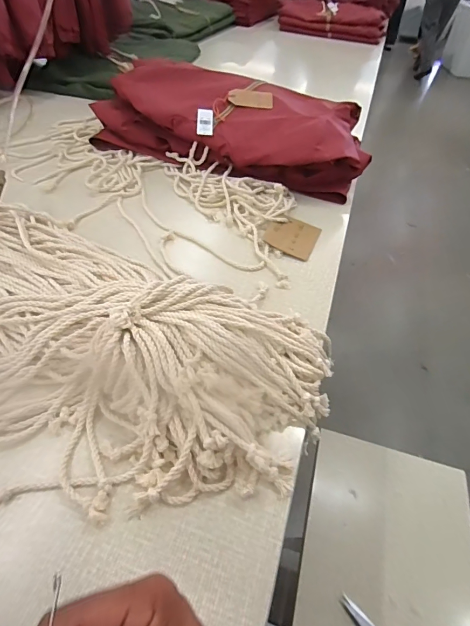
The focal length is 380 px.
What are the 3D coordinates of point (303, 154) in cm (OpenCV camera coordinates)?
(13.4, -30.9, 73.7)

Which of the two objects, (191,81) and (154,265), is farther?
(191,81)

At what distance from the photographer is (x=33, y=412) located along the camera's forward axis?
43.4cm

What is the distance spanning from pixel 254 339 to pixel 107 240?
35.1cm

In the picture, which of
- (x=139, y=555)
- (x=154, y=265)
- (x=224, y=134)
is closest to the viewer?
(x=139, y=555)

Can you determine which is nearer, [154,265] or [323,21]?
[154,265]

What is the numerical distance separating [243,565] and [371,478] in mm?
435

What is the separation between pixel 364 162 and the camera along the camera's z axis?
2.579ft

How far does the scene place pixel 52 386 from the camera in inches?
18.31

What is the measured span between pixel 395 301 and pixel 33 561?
5.632ft

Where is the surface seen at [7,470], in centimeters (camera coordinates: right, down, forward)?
(-23.8, 16.4, 39.4)

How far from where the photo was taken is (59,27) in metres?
1.050

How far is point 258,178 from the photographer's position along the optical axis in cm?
82.6

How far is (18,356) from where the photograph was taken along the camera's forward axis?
0.457 meters

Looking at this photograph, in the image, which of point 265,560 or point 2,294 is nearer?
point 265,560

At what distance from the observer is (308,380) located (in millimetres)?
475

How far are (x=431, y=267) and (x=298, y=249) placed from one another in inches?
56.33

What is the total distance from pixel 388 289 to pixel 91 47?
1.503m

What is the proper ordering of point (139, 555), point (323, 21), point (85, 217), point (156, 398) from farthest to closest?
point (323, 21) → point (85, 217) → point (156, 398) → point (139, 555)

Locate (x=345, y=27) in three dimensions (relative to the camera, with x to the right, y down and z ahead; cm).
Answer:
(55.1, -142.3, 187.8)

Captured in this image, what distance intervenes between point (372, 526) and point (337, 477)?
0.092 meters

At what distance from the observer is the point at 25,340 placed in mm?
467

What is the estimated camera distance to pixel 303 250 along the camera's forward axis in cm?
67.8
